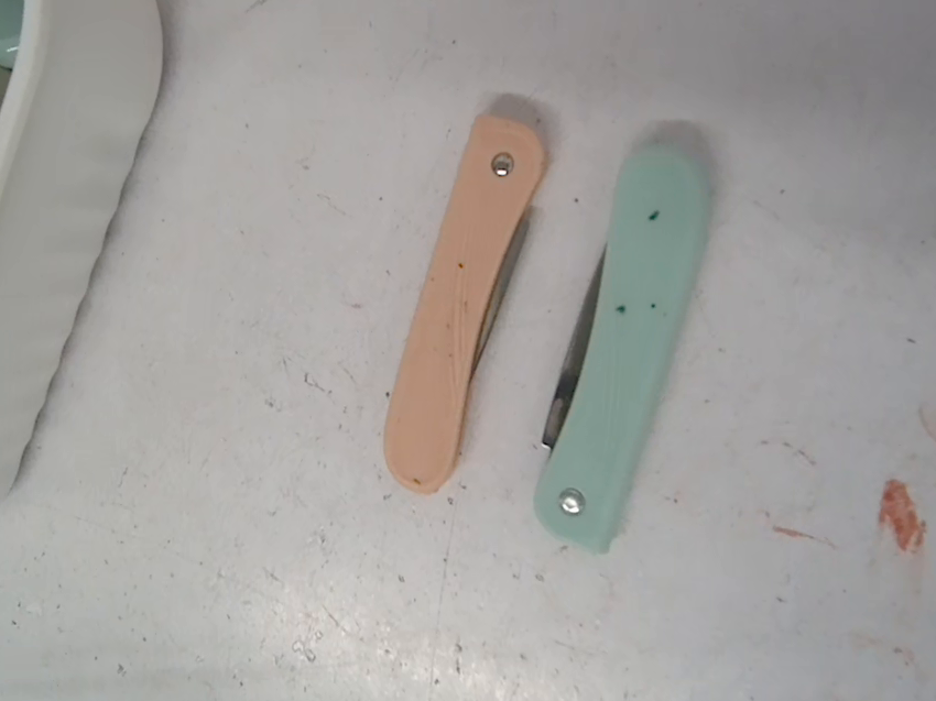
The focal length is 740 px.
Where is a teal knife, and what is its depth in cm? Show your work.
Position in the image: (623, 340)
Endpoints: (575, 331), (671, 359)
Size in pixels = sqrt((671 - 575)^2 + (359 - 331)^2) = 100 px
Real size: about 2.4 cm
Distance = focal length * real size / size in pixels = 740 * 2.4 / 100 = 17.8 cm
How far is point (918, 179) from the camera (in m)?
0.163
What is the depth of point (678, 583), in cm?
19.3
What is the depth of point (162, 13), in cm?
24.7
